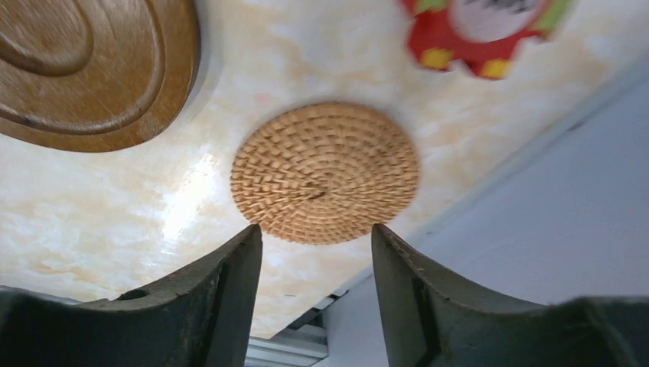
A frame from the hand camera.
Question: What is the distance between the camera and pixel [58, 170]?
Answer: 0.16 m

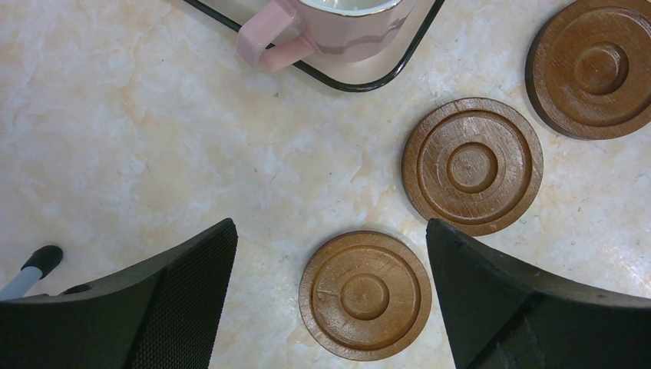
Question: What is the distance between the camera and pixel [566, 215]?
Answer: 0.27 m

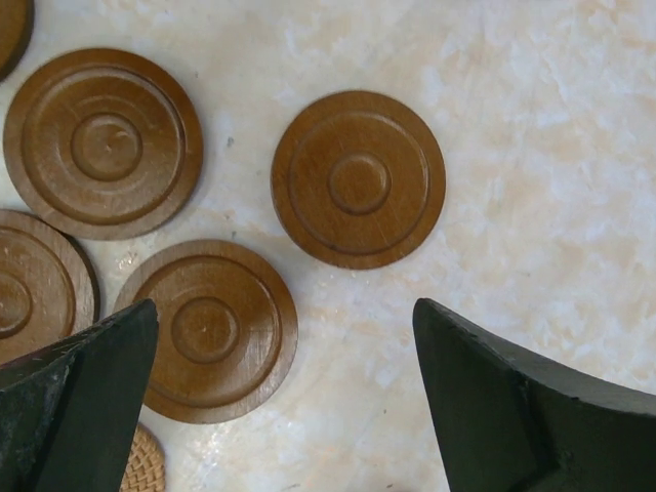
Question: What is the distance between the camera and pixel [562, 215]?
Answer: 0.31 m

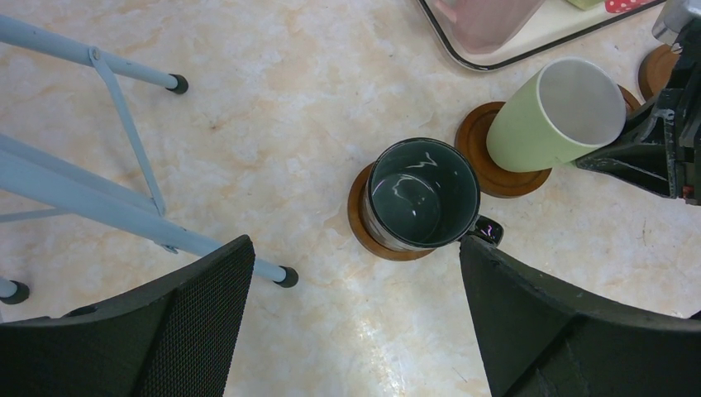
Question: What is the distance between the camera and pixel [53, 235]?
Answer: 0.34 m

